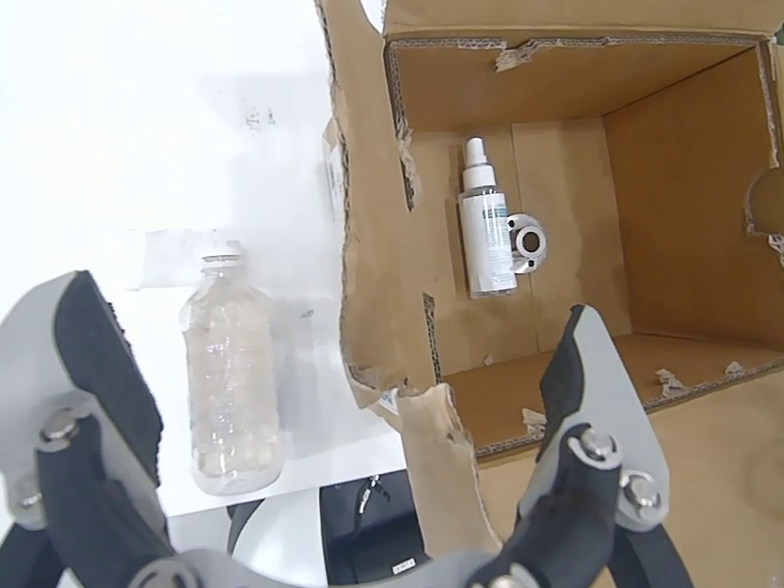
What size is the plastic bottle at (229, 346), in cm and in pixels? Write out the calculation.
Actual span: about 18.2 cm
Edges: (223, 253), (240, 492)
Span in the image = sqrt((240 - 223)^2 + (492 - 253)^2) = 240 px
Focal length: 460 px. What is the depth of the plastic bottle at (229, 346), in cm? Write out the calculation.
Distance = focal length * actual span / span in the image = 460 * 18.2 / 240 = 34.9 cm
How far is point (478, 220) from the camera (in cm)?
39.4
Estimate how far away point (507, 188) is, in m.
0.434
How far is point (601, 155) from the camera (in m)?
0.459
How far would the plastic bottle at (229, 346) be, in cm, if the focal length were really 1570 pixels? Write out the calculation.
Distance = focal length * actual span / span in the image = 1570 * 18.2 / 240 = 119.1 cm
